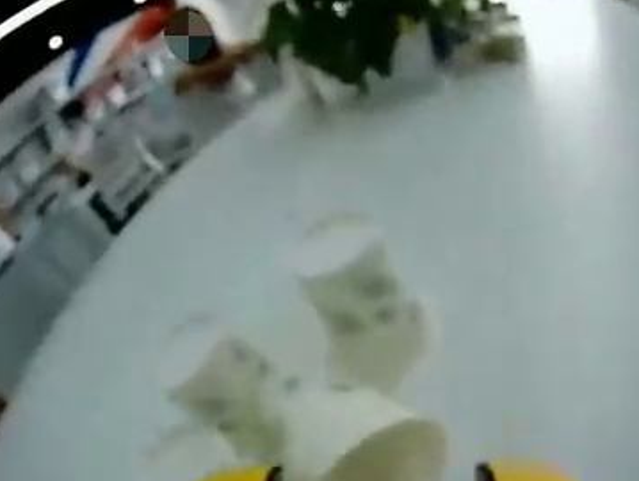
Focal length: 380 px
<question>Compared with the surface at column 198, row 342, is the surface at column 273, row 296 closer to the camera? True or false?</question>
<answer>False.</answer>
<question>Please report the distance between the lens and the surface at column 517, row 440. Report lengths in metres.</question>
<answer>Approximately 0.147 m.</answer>
<question>which one closer to camera, the surface at column 593, row 193 or the surface at column 582, row 77?</question>
<answer>The surface at column 593, row 193.</answer>
<question>Guess how far the surface at column 556, row 4 is from the lens. Report lengths in metres.</question>
<answer>Approximately 0.950 m.</answer>
